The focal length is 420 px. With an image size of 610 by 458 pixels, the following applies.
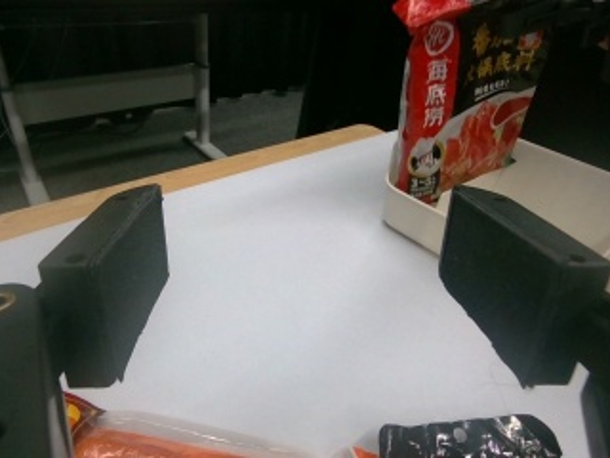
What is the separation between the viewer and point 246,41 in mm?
2356

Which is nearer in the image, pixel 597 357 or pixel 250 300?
pixel 597 357

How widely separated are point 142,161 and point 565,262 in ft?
6.31

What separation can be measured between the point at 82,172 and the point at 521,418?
5.879 feet

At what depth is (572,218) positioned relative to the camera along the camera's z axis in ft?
1.42

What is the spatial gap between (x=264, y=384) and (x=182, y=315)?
86mm

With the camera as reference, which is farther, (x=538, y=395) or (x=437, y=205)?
(x=437, y=205)

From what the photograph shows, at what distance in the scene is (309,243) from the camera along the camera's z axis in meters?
0.41

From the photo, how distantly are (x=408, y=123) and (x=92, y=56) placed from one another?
188.4cm

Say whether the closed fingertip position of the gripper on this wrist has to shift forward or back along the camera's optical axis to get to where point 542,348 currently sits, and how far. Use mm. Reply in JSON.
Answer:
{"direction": "back", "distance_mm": 28}

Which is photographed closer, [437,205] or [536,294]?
[536,294]

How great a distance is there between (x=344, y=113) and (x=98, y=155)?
3.635ft

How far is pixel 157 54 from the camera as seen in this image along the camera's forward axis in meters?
2.01

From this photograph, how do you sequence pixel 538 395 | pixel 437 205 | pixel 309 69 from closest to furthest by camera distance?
pixel 538 395, pixel 437 205, pixel 309 69

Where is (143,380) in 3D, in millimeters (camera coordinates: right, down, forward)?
(-107, 100, 266)

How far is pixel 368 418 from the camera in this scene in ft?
0.88

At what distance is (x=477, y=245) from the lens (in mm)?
97

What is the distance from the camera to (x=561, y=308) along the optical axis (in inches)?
3.00

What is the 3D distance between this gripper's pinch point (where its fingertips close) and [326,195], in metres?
0.38

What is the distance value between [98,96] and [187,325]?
1559 millimetres

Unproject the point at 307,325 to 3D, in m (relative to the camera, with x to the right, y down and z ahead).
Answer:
(0.002, 0.076, 0.326)

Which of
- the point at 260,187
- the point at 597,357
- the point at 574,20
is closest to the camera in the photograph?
the point at 597,357

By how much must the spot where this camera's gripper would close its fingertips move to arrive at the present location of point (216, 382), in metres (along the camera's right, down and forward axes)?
(-0.058, 0.107, 0.166)

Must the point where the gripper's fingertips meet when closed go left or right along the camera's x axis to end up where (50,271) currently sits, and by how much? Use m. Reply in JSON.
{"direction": "left", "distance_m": 0.040}

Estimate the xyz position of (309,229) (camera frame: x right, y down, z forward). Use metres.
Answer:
(0.004, 0.001, 0.428)

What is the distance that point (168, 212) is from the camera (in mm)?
420

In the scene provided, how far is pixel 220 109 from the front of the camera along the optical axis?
2380mm
